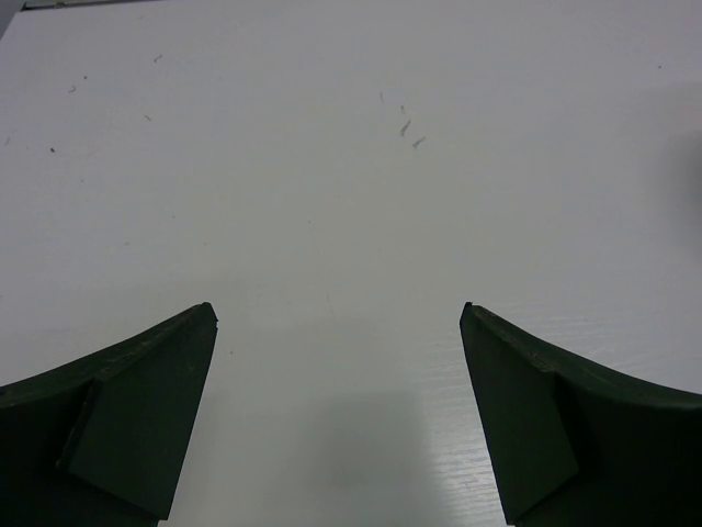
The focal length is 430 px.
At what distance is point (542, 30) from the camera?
0.38 meters

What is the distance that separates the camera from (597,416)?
69 mm

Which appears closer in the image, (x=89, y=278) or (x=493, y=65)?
(x=89, y=278)

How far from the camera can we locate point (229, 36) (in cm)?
38.9

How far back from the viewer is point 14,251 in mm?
268

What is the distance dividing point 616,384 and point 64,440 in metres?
0.10

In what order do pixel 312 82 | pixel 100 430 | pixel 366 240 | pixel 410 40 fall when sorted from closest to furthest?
pixel 100 430 → pixel 366 240 → pixel 312 82 → pixel 410 40

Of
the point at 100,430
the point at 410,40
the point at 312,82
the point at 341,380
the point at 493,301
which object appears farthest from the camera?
the point at 410,40

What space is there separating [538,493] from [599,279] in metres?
0.19

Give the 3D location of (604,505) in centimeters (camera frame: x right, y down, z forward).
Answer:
(4.1, 4.0, 7.0)

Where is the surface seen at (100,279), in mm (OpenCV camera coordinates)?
(-152, 9, 255)

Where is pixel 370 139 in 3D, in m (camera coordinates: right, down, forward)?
(0.011, -0.089, 0.310)

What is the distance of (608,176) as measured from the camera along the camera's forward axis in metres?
0.28

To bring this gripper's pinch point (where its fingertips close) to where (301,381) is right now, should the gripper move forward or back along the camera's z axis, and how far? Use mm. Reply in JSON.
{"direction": "forward", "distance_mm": 70}

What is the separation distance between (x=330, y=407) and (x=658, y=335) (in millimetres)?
176

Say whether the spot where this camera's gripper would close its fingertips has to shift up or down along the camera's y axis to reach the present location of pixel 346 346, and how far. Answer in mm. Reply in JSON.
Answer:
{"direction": "down", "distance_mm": 25}

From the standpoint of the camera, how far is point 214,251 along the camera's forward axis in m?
0.26

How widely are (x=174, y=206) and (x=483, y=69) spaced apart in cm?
26.3

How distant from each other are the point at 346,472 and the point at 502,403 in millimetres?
112

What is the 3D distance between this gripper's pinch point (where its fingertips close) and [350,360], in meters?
0.08

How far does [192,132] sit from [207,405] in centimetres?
20.7

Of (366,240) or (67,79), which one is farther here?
(67,79)

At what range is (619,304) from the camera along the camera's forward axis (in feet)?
0.77

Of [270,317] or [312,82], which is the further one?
[312,82]

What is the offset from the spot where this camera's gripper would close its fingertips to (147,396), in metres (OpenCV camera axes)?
(-0.043, 0.013, -0.047)

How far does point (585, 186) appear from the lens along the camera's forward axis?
28.1cm

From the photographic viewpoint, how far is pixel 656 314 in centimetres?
23.1
